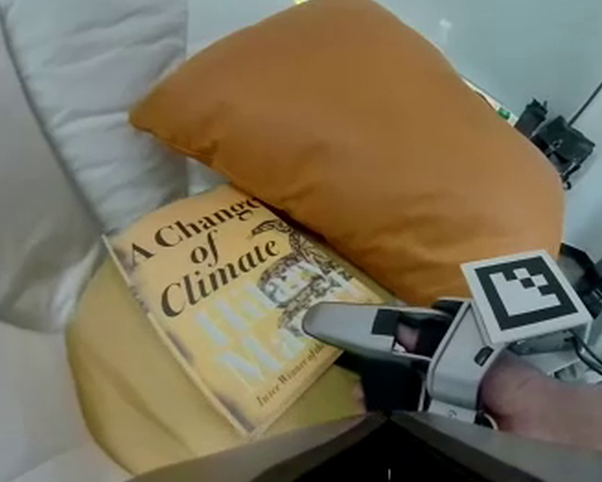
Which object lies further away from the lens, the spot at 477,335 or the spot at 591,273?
My answer is the spot at 591,273.
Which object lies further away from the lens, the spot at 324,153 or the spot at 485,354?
My answer is the spot at 324,153.
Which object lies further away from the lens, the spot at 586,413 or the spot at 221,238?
My answer is the spot at 221,238.
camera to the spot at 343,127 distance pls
The camera is 10.4 inches from the spot at 343,127.
